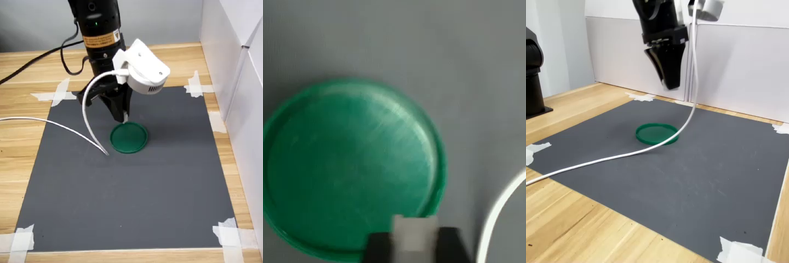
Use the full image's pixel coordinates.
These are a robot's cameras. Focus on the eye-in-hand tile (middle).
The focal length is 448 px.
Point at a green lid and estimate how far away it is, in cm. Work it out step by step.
Location: (346, 168)
Endpoints: (265, 217), (426, 115)
Size in pixels = √((426 − 265)² + (217 − 115)²) = 191 px
True size ≈ 8.6 cm
Depth = focal length × true size / size in pixels = 448 × 8.6 / 191 = 20.2 cm
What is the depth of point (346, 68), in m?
0.198
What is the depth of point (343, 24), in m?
0.193
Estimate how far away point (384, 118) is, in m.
0.201
